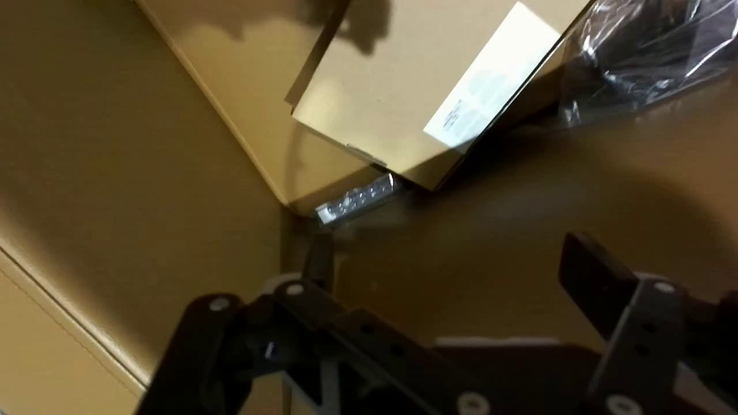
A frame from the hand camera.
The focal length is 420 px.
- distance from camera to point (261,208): 456 mm
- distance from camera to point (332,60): 375 mm
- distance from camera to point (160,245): 302 mm
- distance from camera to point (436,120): 402 mm
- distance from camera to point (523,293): 309 mm
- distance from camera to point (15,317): 230 mm
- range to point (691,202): 290 mm
